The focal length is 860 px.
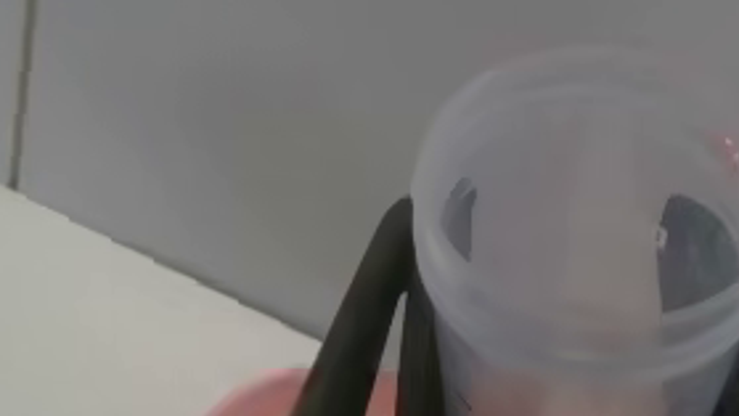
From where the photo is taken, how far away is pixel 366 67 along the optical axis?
328 mm

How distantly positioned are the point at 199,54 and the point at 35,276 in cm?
12.4

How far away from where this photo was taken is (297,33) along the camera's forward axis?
0.33m

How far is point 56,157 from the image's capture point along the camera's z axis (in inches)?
15.63

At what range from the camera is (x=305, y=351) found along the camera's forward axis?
0.40 m

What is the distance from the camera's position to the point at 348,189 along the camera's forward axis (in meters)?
0.36

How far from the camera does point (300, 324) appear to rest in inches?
16.09

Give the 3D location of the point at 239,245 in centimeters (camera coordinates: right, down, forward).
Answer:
(-5.6, 1.7, 39.4)

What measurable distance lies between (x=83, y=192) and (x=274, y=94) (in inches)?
4.44

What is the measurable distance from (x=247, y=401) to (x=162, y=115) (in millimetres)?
137

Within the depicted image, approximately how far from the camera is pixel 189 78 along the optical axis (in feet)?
1.16

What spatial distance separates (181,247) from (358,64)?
0.434ft

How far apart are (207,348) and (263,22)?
0.15m

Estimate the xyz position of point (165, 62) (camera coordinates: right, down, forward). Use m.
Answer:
(-0.078, -0.056, 0.354)

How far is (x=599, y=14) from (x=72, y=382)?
246 millimetres

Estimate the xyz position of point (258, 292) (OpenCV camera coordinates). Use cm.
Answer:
(-5.0, 4.0, 40.7)

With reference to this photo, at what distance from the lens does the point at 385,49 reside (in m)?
0.32

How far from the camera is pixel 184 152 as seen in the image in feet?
1.23
